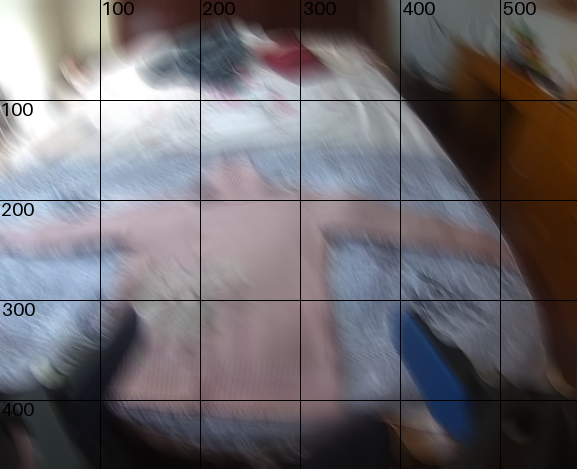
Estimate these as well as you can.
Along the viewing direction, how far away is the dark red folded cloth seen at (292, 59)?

Looking through the camera, the dark red folded cloth seen at (292, 59) is about 1.422m away.

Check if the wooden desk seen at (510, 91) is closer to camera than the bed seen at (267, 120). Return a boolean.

False

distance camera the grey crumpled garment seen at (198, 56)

The estimated depth of the grey crumpled garment seen at (198, 56) from the camera is 1.334m.

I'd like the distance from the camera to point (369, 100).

The camera is separated from point (369, 100) by 1.236m.

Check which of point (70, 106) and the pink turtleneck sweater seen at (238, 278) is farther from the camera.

Of point (70, 106) and the pink turtleneck sweater seen at (238, 278), the one with the larger depth is point (70, 106).

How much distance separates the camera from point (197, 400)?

Looking through the camera, point (197, 400) is about 0.408m away.

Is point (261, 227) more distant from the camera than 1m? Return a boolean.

False

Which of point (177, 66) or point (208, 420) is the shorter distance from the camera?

Between point (177, 66) and point (208, 420), the one that comes first in depth is point (208, 420).

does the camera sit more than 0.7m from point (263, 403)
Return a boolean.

False

